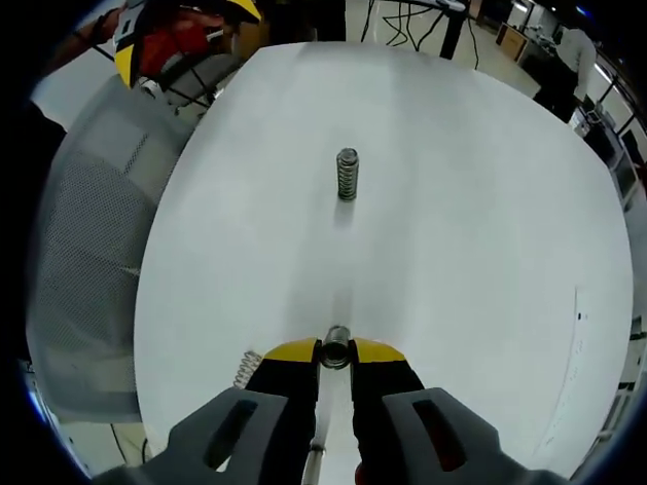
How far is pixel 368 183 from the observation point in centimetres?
19.3

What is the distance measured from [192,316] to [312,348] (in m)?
0.14

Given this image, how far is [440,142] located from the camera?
8.05 inches

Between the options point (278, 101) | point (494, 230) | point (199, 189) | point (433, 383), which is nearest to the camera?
point (433, 383)

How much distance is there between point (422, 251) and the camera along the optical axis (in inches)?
6.77

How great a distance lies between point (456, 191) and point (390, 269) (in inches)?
4.29

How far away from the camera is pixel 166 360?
0.16 m

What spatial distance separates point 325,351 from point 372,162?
17.2 centimetres

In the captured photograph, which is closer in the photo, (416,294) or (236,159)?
(416,294)

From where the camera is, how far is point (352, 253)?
0.577ft

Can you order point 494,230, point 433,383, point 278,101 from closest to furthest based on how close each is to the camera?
point 433,383
point 494,230
point 278,101

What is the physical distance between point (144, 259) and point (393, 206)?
0.28 m

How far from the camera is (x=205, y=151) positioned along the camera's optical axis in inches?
8.86

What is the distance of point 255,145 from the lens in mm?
218

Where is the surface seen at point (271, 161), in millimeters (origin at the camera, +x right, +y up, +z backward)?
(-54, 83, -209)

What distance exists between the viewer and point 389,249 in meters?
0.17

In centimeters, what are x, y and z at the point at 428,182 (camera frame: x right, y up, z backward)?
(10.2, 5.9, -19.0)

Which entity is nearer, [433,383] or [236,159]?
[433,383]

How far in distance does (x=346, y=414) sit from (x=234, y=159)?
27.2 centimetres

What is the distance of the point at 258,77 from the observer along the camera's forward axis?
26.8 centimetres

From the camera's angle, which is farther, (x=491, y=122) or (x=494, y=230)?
(x=491, y=122)

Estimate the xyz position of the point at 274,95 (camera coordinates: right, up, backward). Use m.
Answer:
(-0.070, 0.204, -0.246)

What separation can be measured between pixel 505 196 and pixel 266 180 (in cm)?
26.3
